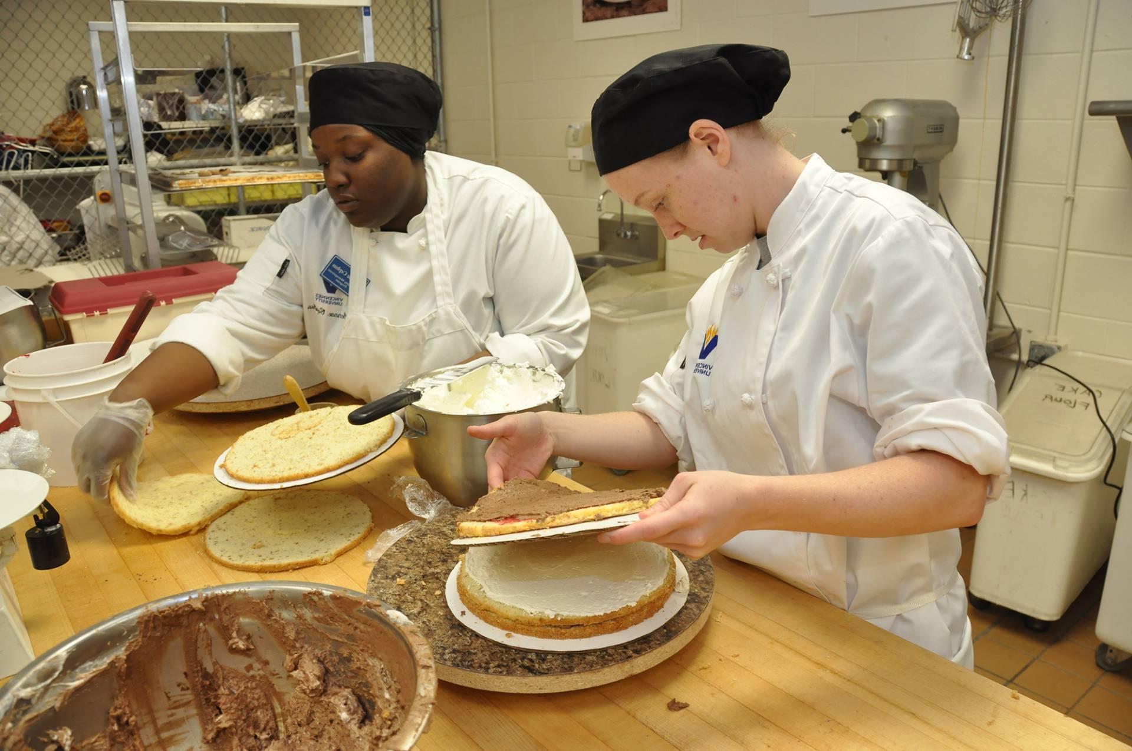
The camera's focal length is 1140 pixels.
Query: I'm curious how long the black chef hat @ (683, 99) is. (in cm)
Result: 25 cm
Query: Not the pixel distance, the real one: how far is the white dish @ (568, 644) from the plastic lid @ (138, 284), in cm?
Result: 156 cm
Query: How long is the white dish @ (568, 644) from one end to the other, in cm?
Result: 25 cm
